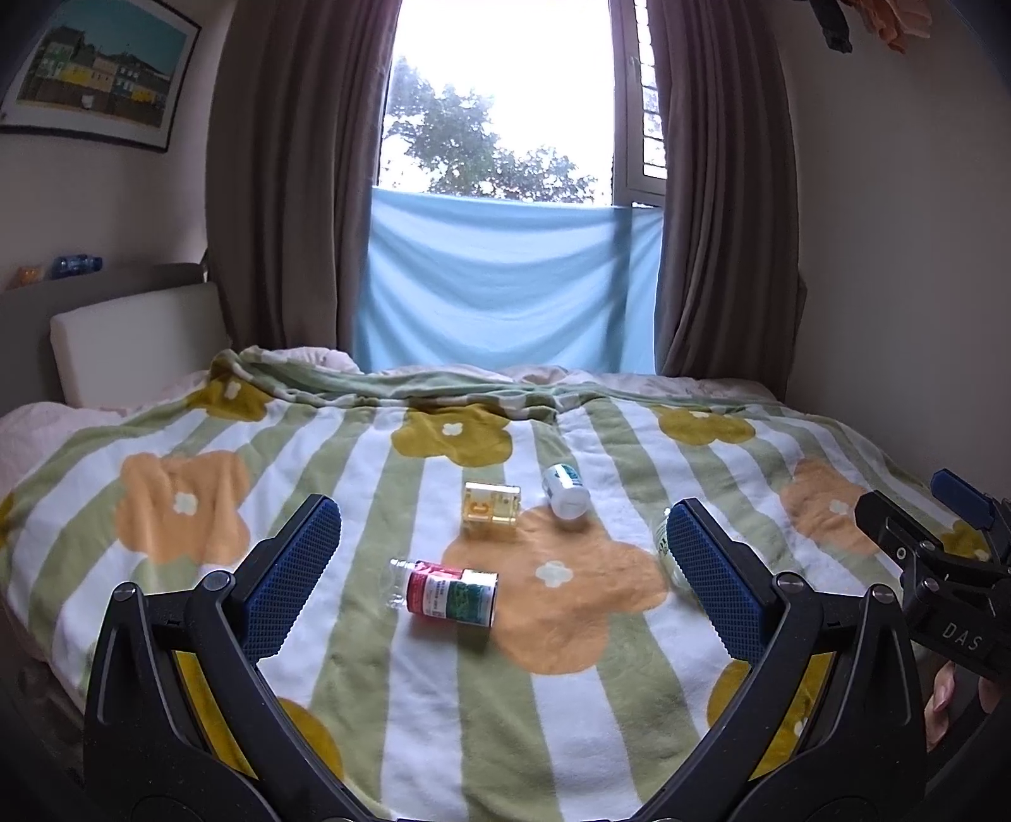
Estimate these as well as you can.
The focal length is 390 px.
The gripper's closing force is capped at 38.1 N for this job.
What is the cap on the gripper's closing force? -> 38.1 N
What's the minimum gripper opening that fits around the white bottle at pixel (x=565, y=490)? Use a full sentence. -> The white bottle at pixel (x=565, y=490) is roughly 5.6 centimeters across.
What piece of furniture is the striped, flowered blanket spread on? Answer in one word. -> Bed
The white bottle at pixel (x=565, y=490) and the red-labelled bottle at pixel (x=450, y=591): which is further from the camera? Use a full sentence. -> Between the red-labelled bottle at pixel (x=450, y=591) and the white bottle at pixel (x=565, y=490), the one that lies farther from the camera is the white bottle.
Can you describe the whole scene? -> A bedroom is seen from behind a black gripper with blue textured finger pads. Several small bottles and containers lie on a green and white striped blanket with large flowers. Behind the bed is a window with dark curtains and a light blue cloth across its lower part.
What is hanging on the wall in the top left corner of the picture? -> A framed picture
